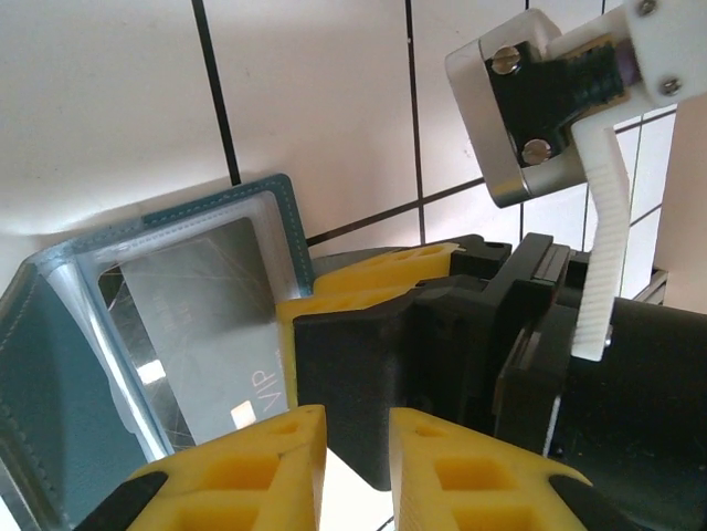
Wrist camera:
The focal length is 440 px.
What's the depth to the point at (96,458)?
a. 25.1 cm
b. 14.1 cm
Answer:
b
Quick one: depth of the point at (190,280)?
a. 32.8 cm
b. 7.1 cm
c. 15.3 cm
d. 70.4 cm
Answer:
c
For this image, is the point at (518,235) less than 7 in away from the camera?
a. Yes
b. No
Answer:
b
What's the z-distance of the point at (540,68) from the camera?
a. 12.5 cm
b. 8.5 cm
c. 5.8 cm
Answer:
b
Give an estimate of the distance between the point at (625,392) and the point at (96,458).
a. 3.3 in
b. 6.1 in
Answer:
b
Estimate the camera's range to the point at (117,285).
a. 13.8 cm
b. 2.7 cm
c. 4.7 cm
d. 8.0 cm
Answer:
a
